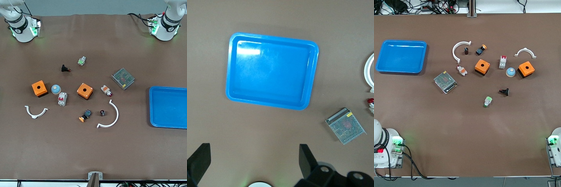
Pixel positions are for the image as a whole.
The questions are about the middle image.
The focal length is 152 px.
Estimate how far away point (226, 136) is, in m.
0.676
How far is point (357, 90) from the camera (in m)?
0.603
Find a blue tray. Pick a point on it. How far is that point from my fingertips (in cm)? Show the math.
Where the fingertips would meet: pixel (254, 152), depth ≈ 16.4 cm
Blue tray: pixel (267, 104), depth ≈ 60.6 cm
Forward = object depth - fingertip depth = 60.6 - 16.4 = 44.2 cm
Right of the fingertips ≈ 2.2 cm
Down from the fingertips ≈ -2.5 cm
Distance = √(forward² + right² + down²) = √(44.2² + 2.2² + (-2.5)²) = 44.3 cm
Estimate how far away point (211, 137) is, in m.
0.681
